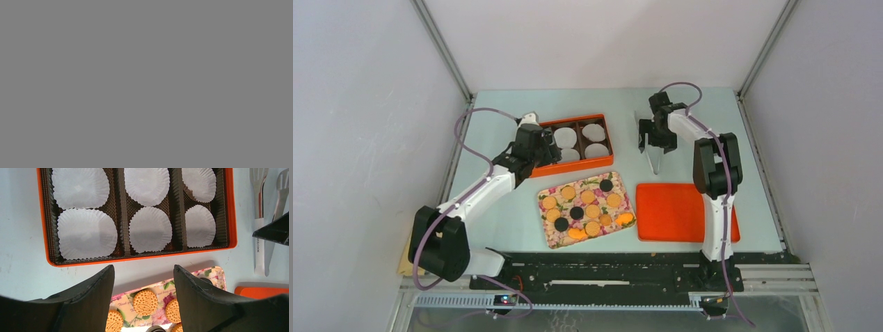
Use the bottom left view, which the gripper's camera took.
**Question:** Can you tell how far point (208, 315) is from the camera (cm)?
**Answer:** 6.6 cm

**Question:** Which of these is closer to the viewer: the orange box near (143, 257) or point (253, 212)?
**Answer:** the orange box near (143, 257)

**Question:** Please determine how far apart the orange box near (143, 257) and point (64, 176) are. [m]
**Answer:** 0.179 m

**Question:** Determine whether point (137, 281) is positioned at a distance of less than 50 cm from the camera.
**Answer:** yes

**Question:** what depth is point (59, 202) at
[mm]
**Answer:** 221 mm

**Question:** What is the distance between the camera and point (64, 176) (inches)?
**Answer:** 9.1 in

